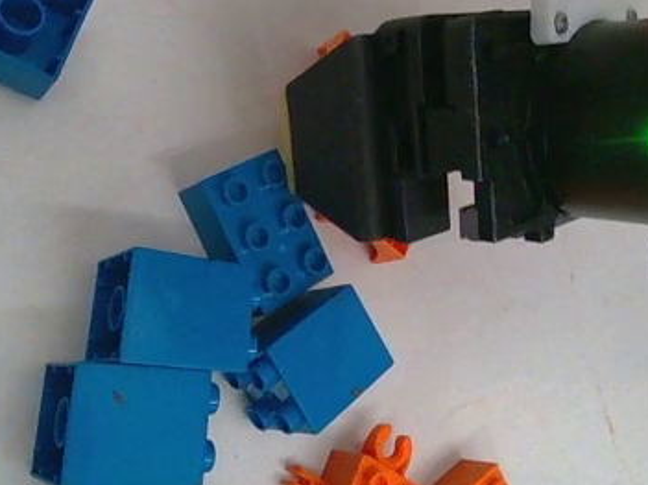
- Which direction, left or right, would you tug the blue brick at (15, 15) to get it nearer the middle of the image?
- Right
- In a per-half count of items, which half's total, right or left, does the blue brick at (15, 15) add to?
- Left
